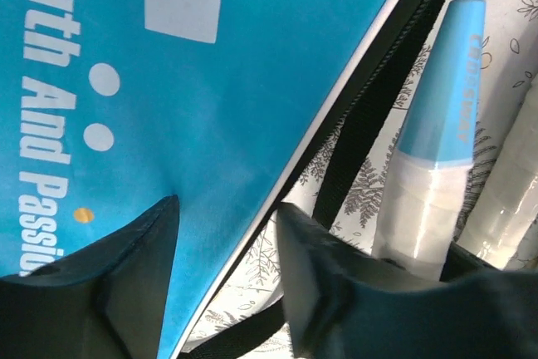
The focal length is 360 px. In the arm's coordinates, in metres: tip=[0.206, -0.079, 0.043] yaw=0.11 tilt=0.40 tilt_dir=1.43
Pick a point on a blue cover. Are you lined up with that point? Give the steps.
Blue cover: at (135, 94)
Going straight down, the gripper lands at: (225, 201)
Gap right in the picture ~ -0.033 m
Gap up in the picture ~ 0.048 m
Picture right, in the arm's axes = (cos(yaw), sin(yaw)) = (cos(0.11), sin(0.11)) = (0.994, 0.110)
Picture up, in the arm's axes = (-sin(yaw), cos(yaw)) = (-0.110, 0.994)
Move = gap right * picture right + gap up * picture up = -0.033 * (0.994, 0.110) + 0.048 * (-0.110, 0.994) = (-0.038, 0.044) m
Target = tip + move = (0.206, -0.079) + (-0.038, 0.044) = (0.168, -0.035) m
Distance to move = sqrt((-0.038)**2 + 0.044**2) = 0.058 m
Lined up (within 0.02 m)? 0.058 >= 0.02, so no
